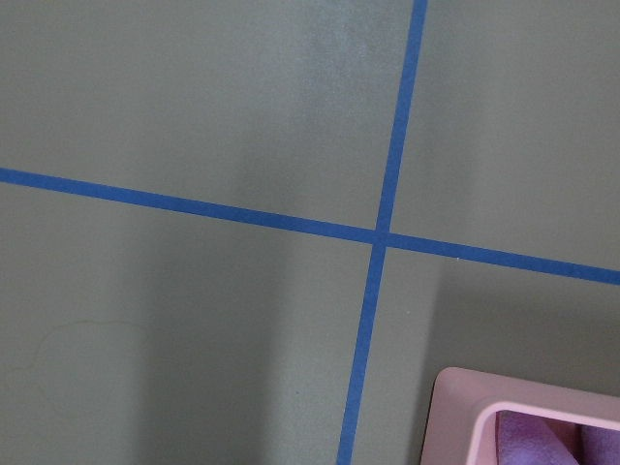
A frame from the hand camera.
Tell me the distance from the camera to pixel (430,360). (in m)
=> In camera coordinates, pixel (430,360) has a depth of 0.318 metres.
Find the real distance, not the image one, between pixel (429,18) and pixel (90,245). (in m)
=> Taking depth into account, pixel (429,18) and pixel (90,245) are 0.295 metres apart.
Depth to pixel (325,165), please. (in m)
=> The camera depth at pixel (325,165) is 0.322 metres.
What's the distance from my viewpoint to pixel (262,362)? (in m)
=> The range from the camera to pixel (262,362) is 0.319 metres.
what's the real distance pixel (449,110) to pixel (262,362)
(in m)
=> The segment joining pixel (449,110) and pixel (262,362) has a length of 0.225 metres.
